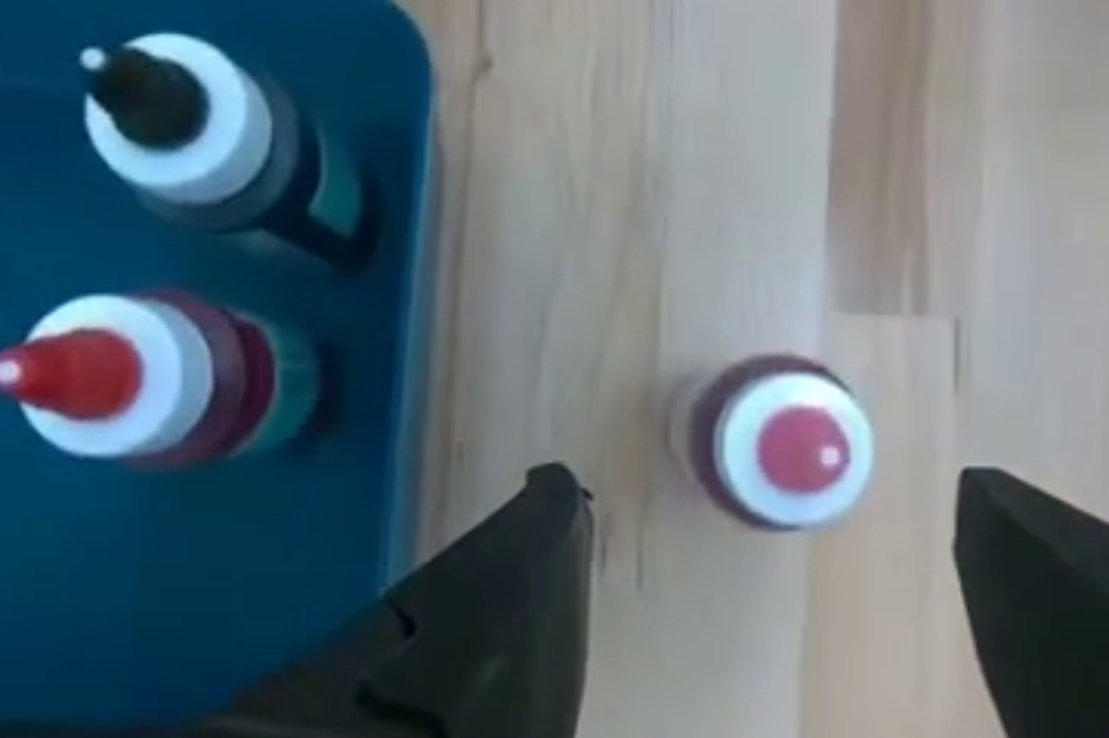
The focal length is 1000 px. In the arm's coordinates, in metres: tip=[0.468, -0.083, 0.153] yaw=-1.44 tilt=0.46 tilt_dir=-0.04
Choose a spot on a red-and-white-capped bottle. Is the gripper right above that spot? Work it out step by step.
Red-and-white-capped bottle: pixel (776, 443)
Where the gripper would land: (705, 472)
Error right in the picture ≈ 0.012 m
Error up in the picture ≈ 0.006 m
Picture right, in the arm's axes = (cos(yaw), sin(yaw)) = (cos(-1.44), sin(-1.44)) = (0.130, -0.991)
Picture up, in the arm's axes = (-sin(yaw), cos(yaw)) = (0.991, 0.130)
Move = error right × picture right + error up × picture up = 0.012 × (0.130, -0.991) + 0.006 × (0.991, 0.130) = (0.008, -0.011) m
Target = tip + move = (0.468, -0.083) + (0.008, -0.011) = (0.476, -0.094) m
Length of the move = √(0.008² + (-0.011)²) = 0.014 m
Lined up (within 0.02 m)? 0.014 < 0.02, so yes
